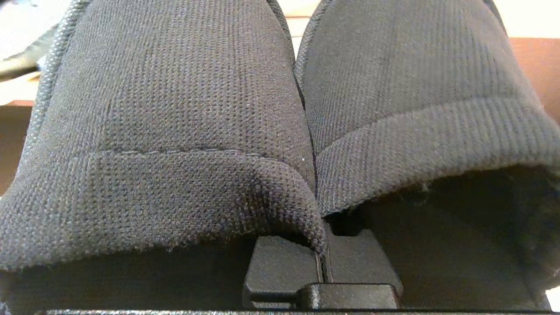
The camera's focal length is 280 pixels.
**which is nearer, the spot at pixel (269, 166) or the spot at pixel (335, 127)**
the spot at pixel (269, 166)

**which is nearer, the spot at pixel (230, 157) or the spot at pixel (377, 93)**
the spot at pixel (230, 157)

**Guess how far the spot at pixel (286, 261) is from the lens. Report lengths in mm.**
about 83 millimeters

**If I'm looking through this camera, how far away is the spot at pixel (292, 183) (mm)?**
about 89 millimeters

